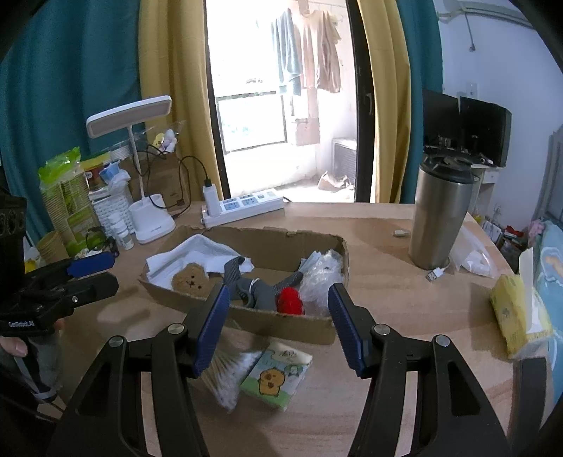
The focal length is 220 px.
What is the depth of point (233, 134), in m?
2.133
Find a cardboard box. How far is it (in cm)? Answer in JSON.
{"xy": [276, 251], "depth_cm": 31.0}
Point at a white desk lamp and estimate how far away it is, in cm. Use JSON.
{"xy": [153, 223], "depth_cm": 46.2}
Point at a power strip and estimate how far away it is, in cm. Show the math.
Location: (263, 202)
Endpoints: (201, 217), (281, 196)
Apparent size = sqrt((281 - 201)^2 + (217 - 196)^2) = 83 px
Real size ≈ 18.8 cm
Depth = focal length * real size / apparent size = 220 * 18.8 / 83 = 49.8 cm
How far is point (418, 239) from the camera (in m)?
0.278
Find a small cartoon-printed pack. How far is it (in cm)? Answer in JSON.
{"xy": [278, 372], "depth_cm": 17.2}
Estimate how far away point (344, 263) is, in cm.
23.6
